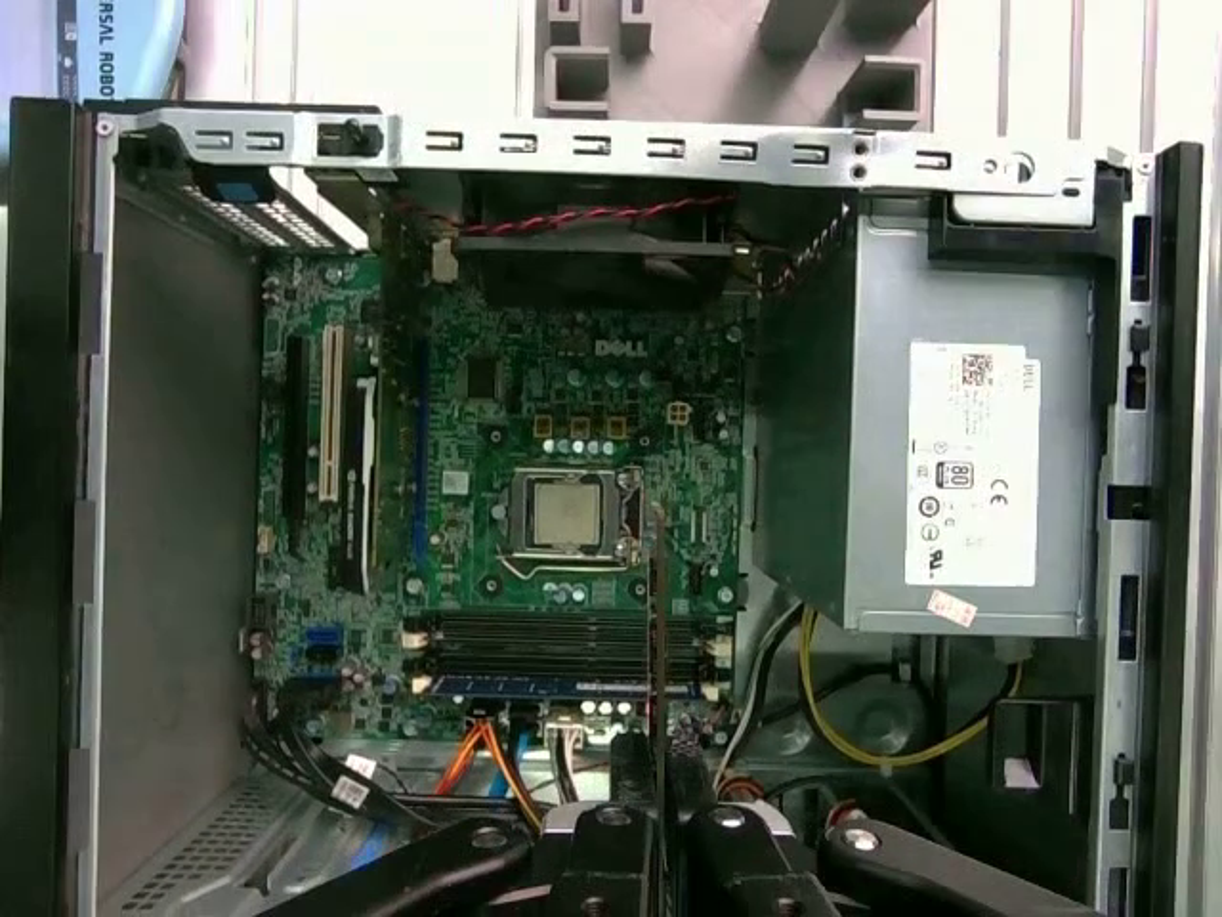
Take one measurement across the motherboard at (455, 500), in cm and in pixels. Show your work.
Actual size ≈ 24.1 cm
Edge pixels: (259, 491), (740, 514)
Size in pixels = √((740 - 259)² + (514 - 491)²) = 482 px
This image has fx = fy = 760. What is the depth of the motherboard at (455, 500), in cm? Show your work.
Distance from the camera = focal length · actual size / size in pixels = 760 · 24.1 / 482 = 38.0 cm
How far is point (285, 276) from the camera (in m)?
0.378
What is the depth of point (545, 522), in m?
0.375
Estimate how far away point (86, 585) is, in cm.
22.9
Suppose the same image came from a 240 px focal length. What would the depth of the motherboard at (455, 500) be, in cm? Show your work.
Distance from the camera = focal length · actual size / size in pixels = 240 · 24.1 / 482 = 12.0 cm
